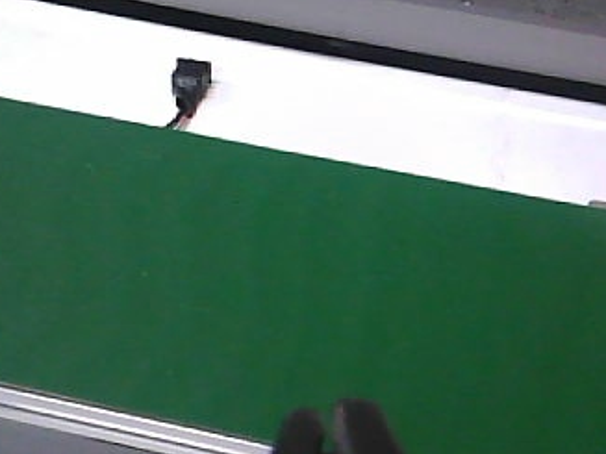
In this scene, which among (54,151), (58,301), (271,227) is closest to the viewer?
(58,301)

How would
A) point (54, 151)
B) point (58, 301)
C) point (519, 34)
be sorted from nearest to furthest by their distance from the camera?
1. point (58, 301)
2. point (54, 151)
3. point (519, 34)

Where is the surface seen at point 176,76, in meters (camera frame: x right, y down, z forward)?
(-0.074, -0.088, 0.536)

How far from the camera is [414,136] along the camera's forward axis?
0.527 meters

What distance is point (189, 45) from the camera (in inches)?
22.73

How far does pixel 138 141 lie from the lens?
410 mm

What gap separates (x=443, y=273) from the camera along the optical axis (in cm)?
36.0

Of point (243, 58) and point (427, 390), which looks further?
point (243, 58)

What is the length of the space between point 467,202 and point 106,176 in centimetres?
15.5

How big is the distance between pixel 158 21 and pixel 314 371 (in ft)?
1.124

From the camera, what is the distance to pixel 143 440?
317mm

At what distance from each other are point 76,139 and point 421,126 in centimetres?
21.2

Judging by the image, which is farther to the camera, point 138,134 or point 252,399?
point 138,134

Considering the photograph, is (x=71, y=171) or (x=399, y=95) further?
(x=399, y=95)

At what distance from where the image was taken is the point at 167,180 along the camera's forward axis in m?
0.393

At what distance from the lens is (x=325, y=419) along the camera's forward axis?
0.941ft

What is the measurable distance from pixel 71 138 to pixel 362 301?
0.155m

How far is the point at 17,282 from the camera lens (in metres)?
0.353

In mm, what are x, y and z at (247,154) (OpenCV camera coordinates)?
(-25, -32, 405)

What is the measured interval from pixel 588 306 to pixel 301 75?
0.271 m

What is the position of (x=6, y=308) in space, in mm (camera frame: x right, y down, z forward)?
(-111, 30, 345)

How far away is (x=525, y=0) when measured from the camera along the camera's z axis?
50.7 centimetres

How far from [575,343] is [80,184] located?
21.3 centimetres
